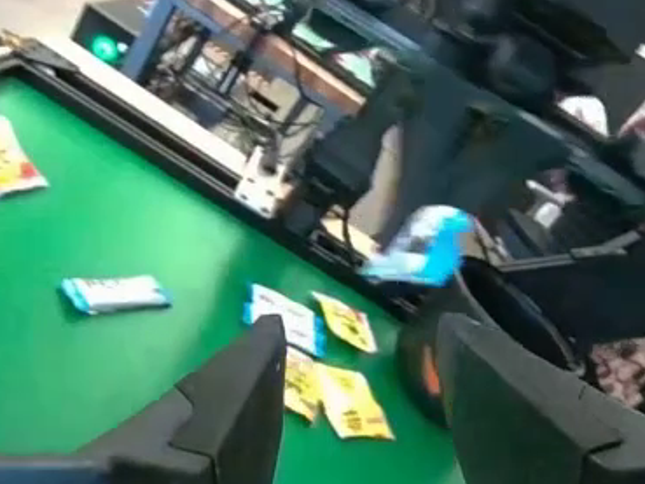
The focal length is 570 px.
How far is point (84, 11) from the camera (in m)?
2.048
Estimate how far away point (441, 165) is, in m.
0.229
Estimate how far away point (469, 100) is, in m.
0.223
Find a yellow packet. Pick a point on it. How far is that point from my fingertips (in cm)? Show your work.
Where the fingertips would meet: at (369, 343), depth ~ 11.0 cm
Yellow packet: at (353, 411), depth ~ 52.3 cm
Ahead = object depth - fingertip depth = 52.3 - 11.0 = 41.3 cm
Right of the fingertips ~ 2.4 cm
Down from the fingertips ~ 13.6 cm
Total distance = sqrt(ahead**2 + right**2 + down**2) = sqrt(41.3**2 + 2.4**2 + 13.6**2) = 43.5 cm
